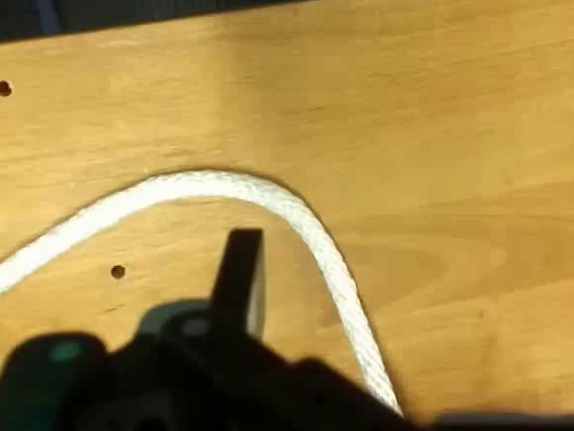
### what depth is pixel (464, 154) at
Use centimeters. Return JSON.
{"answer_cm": 47.5}

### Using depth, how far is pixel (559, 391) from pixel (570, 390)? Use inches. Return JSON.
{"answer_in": 0.3}

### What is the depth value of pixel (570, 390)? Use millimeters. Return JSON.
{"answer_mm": 548}

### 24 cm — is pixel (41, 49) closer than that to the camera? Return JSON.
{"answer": false}

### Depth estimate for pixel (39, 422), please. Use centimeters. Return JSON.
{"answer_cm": 9.5}

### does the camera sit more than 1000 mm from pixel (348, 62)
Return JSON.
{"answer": false}

